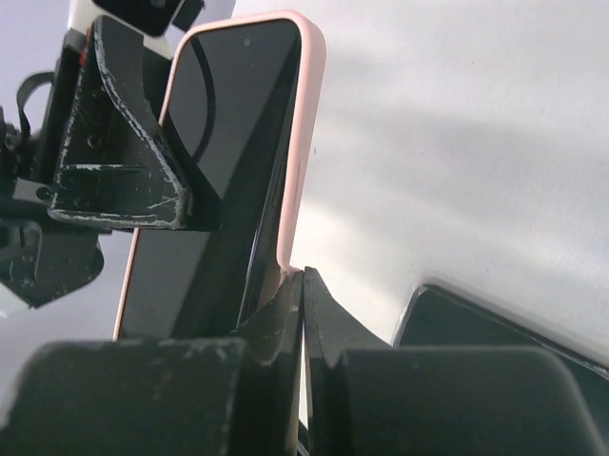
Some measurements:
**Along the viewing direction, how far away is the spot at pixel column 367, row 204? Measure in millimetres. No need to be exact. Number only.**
369

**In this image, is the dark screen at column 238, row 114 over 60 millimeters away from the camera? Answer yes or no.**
Yes

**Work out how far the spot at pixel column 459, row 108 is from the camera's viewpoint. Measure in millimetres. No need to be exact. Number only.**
312

